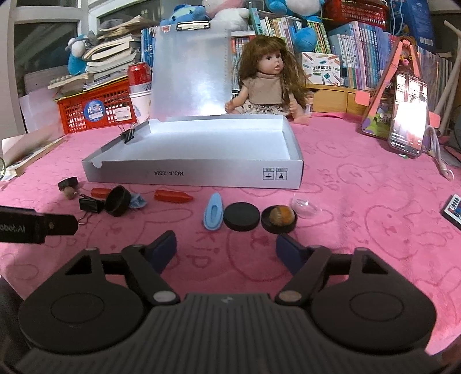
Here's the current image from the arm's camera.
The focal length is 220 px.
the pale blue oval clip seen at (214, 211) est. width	0.017 metres
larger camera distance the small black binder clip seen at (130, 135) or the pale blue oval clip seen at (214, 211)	the small black binder clip
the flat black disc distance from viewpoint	0.193 metres
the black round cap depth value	0.247 metres
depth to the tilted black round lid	0.211 metres
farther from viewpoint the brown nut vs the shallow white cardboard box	the shallow white cardboard box
